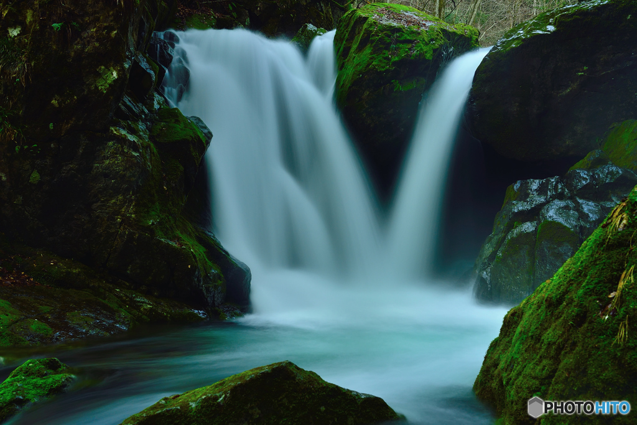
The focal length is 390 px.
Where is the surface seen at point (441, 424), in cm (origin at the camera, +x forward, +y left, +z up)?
(281, -90, -154)

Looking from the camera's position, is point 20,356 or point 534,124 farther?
point 534,124

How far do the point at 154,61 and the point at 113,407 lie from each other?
7.77m

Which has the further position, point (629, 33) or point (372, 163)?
point (372, 163)

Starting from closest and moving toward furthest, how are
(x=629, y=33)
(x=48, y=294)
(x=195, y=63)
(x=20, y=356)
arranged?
1. (x=20, y=356)
2. (x=48, y=294)
3. (x=629, y=33)
4. (x=195, y=63)

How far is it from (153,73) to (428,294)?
25.6 ft

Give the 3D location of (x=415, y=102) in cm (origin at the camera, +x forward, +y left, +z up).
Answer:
(995, -249, 282)

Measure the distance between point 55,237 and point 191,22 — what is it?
31.1 feet

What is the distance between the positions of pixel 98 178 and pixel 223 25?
979 cm

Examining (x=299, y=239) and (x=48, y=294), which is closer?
(x=48, y=294)

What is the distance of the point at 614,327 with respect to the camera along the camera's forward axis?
195cm

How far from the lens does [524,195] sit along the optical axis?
8.26 m

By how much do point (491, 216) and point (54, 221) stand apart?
9.97 m

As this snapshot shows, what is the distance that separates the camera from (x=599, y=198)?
730 cm

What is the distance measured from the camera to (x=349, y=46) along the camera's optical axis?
11250mm

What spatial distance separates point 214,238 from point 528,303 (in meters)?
5.99

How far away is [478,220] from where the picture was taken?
10.8 meters

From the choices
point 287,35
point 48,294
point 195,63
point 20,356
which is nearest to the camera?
point 20,356

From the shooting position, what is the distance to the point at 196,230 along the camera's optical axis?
7438mm

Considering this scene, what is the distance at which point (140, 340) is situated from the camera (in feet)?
16.4

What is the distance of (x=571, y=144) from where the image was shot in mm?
8148

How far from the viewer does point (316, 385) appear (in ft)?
8.25

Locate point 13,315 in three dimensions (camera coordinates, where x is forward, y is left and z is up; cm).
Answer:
(469, 371, -125)
